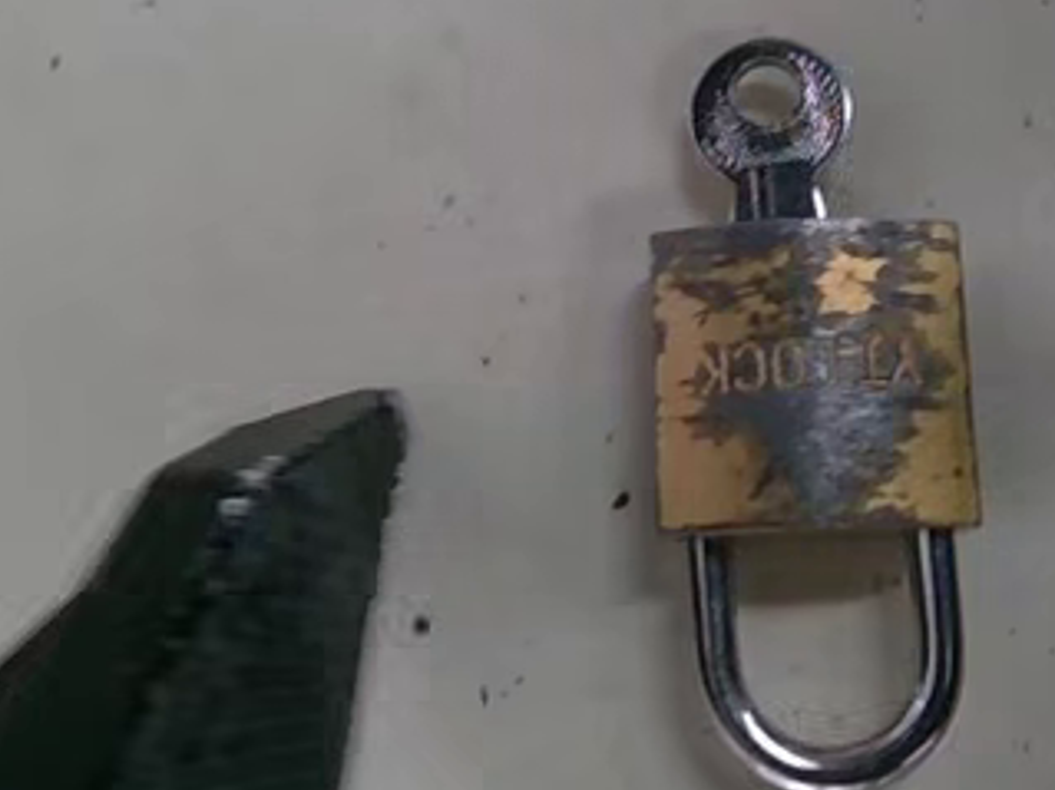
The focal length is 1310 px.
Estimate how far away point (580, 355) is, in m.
0.104
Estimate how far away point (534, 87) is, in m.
0.110
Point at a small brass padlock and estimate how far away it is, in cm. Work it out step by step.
Position in the image: (815, 388)
Opposite edges: (656, 422), (970, 412)
Span in pixels = √((970 − 656)² + (422 − 412)²) = 314 px
Actual span ≈ 2.3 cm
Distance from the camera = focal length × actual span / span in pixels = 1310 × 2.3 / 314 = 9.6 cm
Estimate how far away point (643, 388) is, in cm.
10.3
